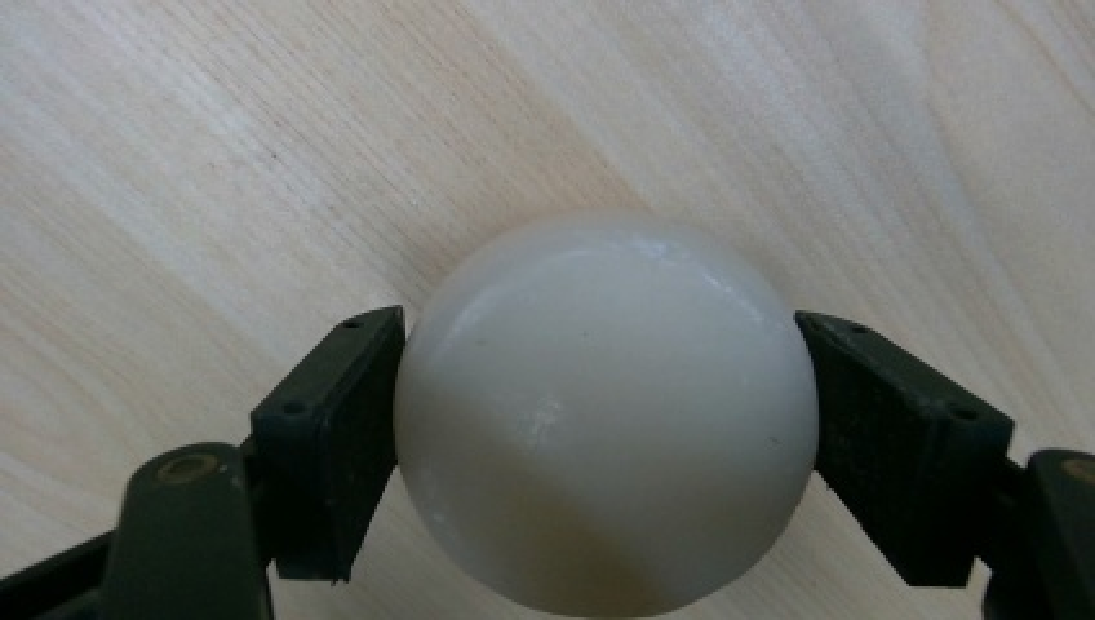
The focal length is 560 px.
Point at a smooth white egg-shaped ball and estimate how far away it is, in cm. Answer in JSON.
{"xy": [605, 399], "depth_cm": 7.3}
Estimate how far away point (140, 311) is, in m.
0.124
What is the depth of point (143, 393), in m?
0.129
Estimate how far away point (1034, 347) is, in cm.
12.5
